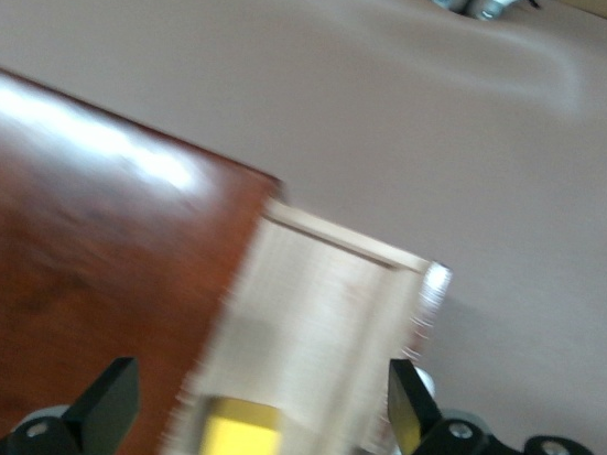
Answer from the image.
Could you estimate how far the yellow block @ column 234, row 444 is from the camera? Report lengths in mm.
324 mm
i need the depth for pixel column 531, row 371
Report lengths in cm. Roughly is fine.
48 cm
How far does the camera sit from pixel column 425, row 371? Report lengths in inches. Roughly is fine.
19 in
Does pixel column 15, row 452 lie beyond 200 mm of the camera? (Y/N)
N
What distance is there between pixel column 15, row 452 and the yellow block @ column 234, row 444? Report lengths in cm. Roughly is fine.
25 cm
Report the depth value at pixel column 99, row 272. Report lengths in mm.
285 mm
